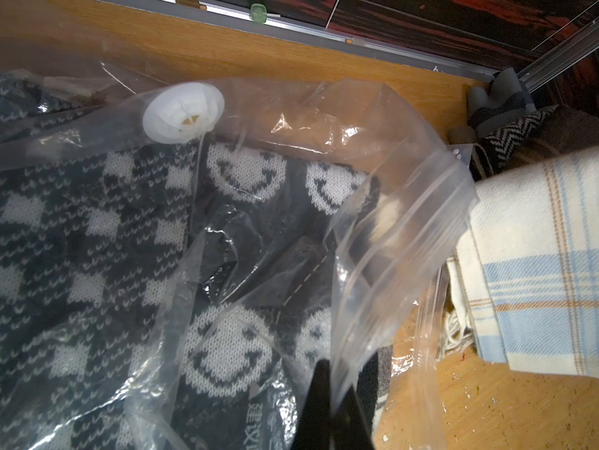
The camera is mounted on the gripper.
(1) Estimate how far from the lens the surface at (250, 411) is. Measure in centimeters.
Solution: Roughly 18.5 centimeters.
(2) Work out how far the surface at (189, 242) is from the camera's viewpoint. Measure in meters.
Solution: About 0.199 meters from the camera.
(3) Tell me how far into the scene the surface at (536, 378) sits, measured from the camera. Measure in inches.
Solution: Depth: 13.7 inches.
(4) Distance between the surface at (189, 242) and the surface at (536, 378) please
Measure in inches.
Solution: That's roughly 20.2 inches.
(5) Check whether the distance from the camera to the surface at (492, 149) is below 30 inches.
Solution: Yep
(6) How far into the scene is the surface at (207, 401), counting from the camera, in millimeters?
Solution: 179 millimeters, roughly.
